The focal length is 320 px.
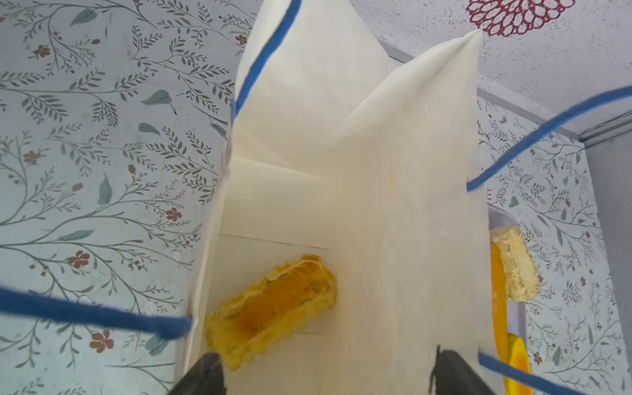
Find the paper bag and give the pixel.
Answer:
(397, 203)

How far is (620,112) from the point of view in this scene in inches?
26.96

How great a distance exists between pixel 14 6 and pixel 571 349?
0.91m

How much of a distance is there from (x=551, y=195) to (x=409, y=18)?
44.5cm

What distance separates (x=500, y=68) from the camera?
61.6 cm

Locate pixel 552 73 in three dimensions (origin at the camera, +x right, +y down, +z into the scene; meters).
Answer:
(0.481, -0.236, 0.611)

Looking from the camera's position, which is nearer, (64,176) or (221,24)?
(64,176)

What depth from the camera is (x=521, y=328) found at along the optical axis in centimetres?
50.1

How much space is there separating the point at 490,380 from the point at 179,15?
0.49 meters

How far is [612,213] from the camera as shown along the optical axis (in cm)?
70.5

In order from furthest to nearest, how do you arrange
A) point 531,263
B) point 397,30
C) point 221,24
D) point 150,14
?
point 397,30 > point 531,263 > point 221,24 > point 150,14

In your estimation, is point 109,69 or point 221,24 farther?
point 221,24

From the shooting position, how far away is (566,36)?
20.92 inches

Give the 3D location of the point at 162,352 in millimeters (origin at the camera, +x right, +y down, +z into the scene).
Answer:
(-151, 143, 325)

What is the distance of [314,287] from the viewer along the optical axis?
350 mm

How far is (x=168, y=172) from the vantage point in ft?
1.21

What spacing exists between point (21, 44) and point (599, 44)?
2.795 ft

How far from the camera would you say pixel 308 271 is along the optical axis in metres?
0.36
